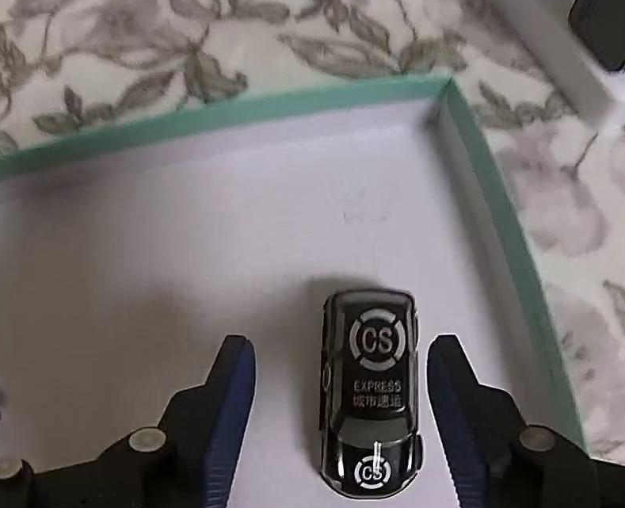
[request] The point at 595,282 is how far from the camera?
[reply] 7.1 inches
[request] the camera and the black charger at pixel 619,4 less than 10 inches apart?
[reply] Yes
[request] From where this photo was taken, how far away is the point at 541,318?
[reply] 5.9 inches
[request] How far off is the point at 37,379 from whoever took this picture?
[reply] 6.7 inches
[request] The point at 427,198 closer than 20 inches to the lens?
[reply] Yes
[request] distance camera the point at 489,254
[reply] 7.0 inches
